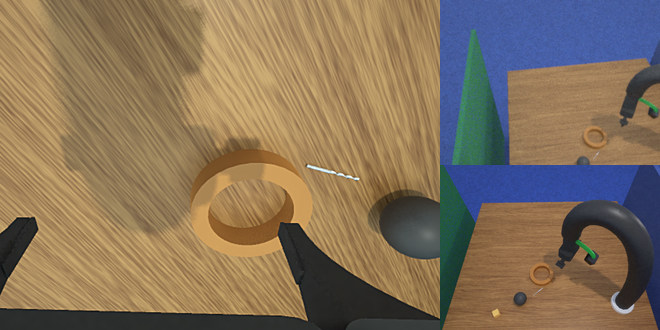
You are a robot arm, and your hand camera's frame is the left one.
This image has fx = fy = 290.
How much reach is still needed along the approach axis to get level with the drill bit at pixel column 329, row 172? (in inches) Use a full sentence. Answer: Depth-wise, along the approach, the drill bit at pixel column 329, row 172 lies in front of the fingers by 5.3 inches.
How much reach is still needed along the approach axis to get level with the ball at pixel column 419, row 227? (in inches) Use a full sentence. Answer: Depth-wise, along the approach, the ball at pixel column 419, row 227 lies in front of the fingers by 3.6 inches.
How much reach is still needed along the approach axis to get level with the roll of tape at pixel column 241, row 170? (in inches) Use a full sentence. Answer: Depth-wise, along the approach, the roll of tape at pixel column 241, row 170 lies in front of the fingers by 4.5 inches.
Report the ball at pixel column 419, row 227's offset above or below the gripper's aim line in the gripper's own frame. (in inches) Use a full sentence. Answer: Relative to where the jaws point in the wrist view, the ball at pixel column 419, row 227 is 3.3 inches down.
